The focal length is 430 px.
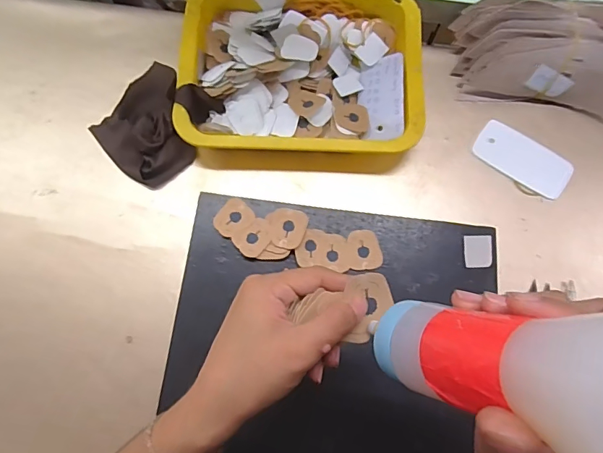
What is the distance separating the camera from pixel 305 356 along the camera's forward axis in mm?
244

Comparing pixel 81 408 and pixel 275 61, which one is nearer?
pixel 81 408

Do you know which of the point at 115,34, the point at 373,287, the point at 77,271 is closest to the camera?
the point at 373,287

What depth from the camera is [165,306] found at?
0.430m

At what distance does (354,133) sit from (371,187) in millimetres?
61

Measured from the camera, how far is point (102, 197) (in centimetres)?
45.3

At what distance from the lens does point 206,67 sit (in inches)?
18.73

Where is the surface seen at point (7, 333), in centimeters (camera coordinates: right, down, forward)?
(-28.6, 10.4, 41.5)

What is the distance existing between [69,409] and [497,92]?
0.541 meters

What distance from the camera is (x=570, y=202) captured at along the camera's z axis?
46.1 cm

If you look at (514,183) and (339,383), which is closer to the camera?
(339,383)

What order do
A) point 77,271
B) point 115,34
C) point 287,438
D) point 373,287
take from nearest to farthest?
point 373,287 → point 287,438 → point 77,271 → point 115,34

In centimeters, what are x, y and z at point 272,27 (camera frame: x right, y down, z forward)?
(-3.2, -22.1, 47.5)

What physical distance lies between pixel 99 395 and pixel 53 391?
4.2cm

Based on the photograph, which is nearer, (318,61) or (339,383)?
(339,383)

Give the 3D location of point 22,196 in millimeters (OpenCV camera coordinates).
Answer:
(-293, -32, 448)

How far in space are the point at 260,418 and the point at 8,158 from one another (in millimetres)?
378

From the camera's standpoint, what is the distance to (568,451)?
139mm

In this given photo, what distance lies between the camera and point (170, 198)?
0.455m

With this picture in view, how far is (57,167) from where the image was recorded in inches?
18.05

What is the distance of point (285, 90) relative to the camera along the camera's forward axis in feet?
1.505

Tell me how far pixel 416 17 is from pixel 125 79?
0.326m

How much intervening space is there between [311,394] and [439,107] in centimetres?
33.5
